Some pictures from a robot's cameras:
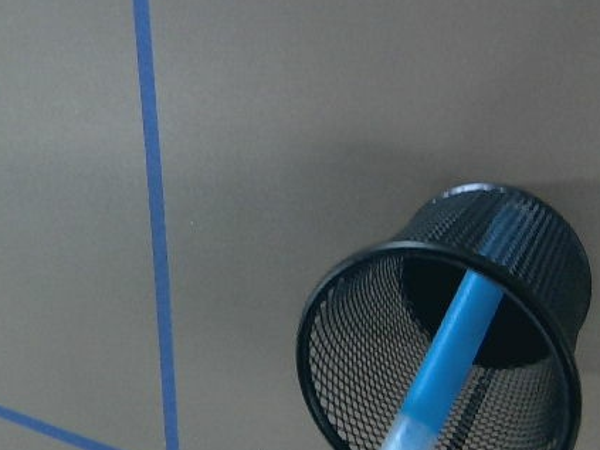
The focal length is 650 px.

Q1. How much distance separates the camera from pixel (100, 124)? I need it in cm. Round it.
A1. The depth is 40 cm.

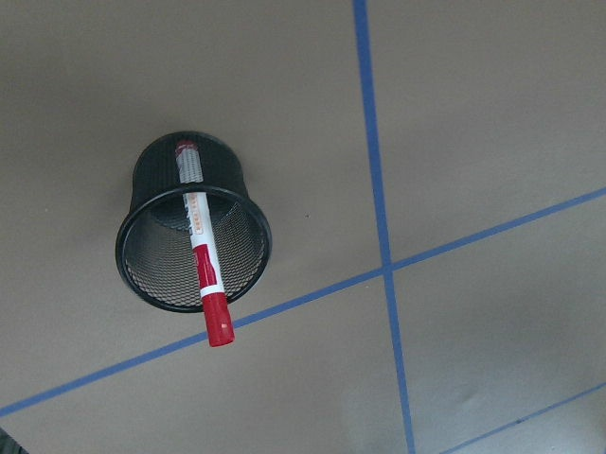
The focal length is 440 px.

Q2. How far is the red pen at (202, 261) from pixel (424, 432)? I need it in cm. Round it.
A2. I get 53 cm.

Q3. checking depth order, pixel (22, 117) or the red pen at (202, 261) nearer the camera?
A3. The red pen at (202, 261) is in front.

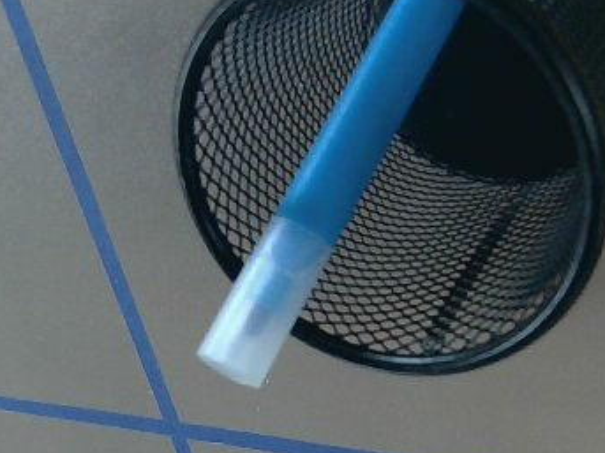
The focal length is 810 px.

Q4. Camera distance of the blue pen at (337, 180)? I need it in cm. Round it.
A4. 18 cm, roughly.

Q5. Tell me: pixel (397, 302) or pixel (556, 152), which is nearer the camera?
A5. Pixel (397, 302) is closer.

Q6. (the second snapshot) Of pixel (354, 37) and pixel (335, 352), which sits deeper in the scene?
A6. pixel (335, 352)

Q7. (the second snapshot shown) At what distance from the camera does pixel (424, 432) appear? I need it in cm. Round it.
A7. The depth is 64 cm.

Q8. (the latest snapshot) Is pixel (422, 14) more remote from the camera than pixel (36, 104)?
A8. Nope.

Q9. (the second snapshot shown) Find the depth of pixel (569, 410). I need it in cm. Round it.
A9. 72 cm from the camera.

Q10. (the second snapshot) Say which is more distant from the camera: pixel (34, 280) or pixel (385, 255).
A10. Pixel (385, 255) is deeper.

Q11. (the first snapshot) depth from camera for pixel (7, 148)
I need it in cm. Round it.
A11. The depth is 43 cm.

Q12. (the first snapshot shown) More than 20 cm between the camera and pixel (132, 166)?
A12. Yep.

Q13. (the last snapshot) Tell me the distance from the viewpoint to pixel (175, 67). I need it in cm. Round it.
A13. It's 30 cm away.

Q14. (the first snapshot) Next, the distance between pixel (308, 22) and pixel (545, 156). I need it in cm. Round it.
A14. Close to 13 cm.

